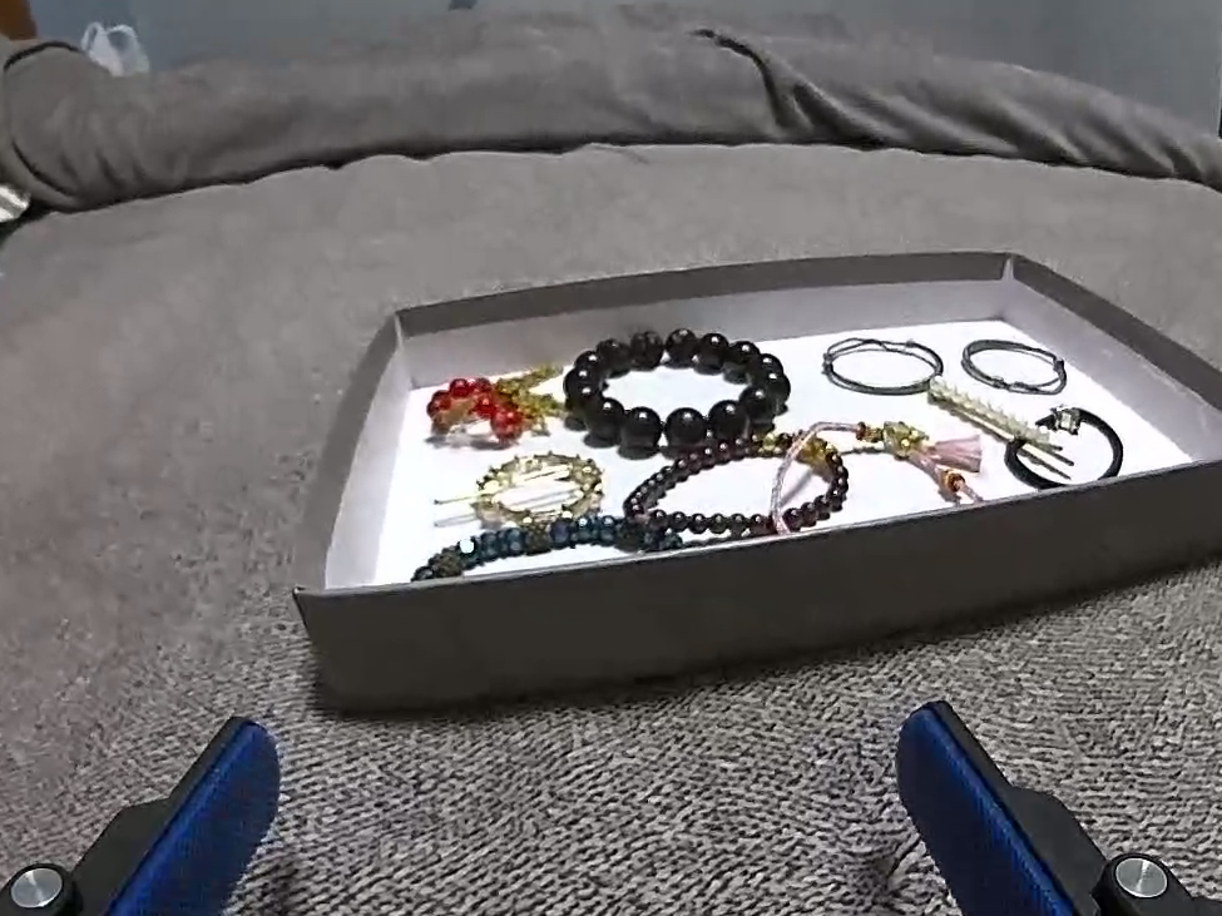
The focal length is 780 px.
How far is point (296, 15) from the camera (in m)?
1.84
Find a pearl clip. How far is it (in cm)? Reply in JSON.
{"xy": [990, 411], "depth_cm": 25.5}
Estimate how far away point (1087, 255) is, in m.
0.43
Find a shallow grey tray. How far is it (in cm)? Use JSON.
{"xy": [716, 612], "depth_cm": 15.8}
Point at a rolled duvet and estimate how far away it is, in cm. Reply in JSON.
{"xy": [590, 92], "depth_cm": 72.5}
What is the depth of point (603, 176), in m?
0.61
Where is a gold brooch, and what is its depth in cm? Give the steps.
Location: (535, 485)
Edge pixels: (436, 504), (603, 476)
Size in pixels = √((603 - 436)² + (504 - 476)²) = 169 px
Actual size ≈ 5.3 cm
Depth = focal length · actual size / size in pixels = 780 · 5.3 / 169 = 24.5 cm
